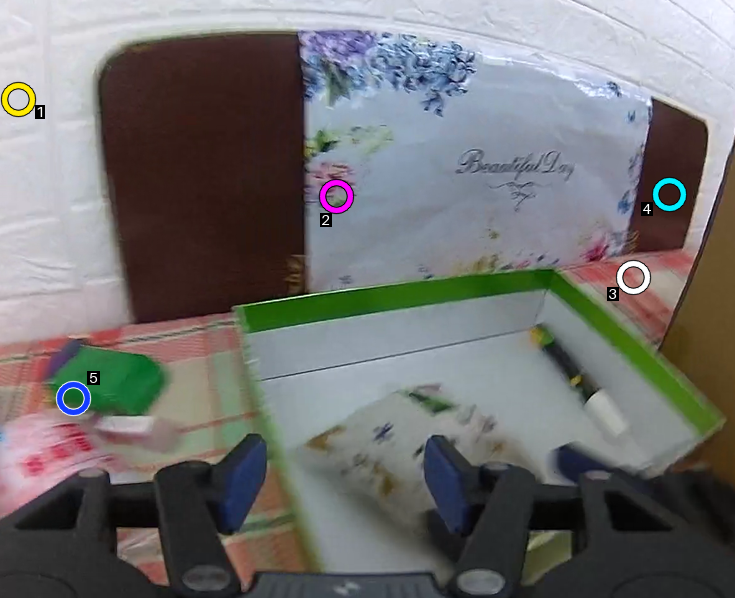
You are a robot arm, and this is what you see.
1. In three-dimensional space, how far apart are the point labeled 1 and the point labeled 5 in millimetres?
244 millimeters
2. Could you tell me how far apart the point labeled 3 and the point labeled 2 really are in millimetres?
409 millimeters
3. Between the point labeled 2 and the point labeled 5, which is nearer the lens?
The point labeled 5
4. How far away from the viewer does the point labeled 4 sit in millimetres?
602 millimeters
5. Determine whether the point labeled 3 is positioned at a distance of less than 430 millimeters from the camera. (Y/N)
N
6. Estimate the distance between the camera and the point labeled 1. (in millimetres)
268 millimeters
